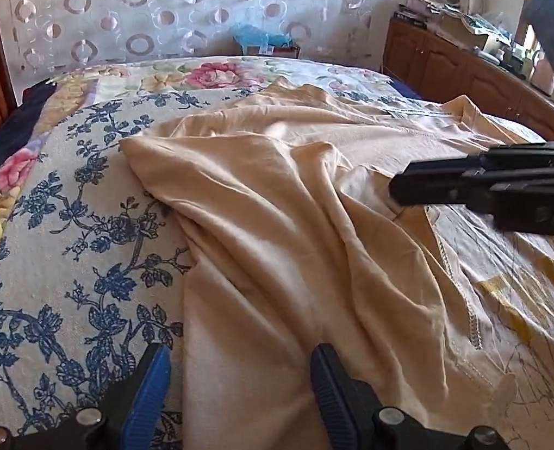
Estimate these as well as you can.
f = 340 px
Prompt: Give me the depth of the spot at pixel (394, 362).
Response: Roughly 4.4 in

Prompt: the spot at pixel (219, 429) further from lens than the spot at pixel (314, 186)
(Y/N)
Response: N

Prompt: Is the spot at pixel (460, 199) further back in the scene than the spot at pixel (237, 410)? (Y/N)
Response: Y

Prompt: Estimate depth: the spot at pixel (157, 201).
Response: Roughly 7.1 in

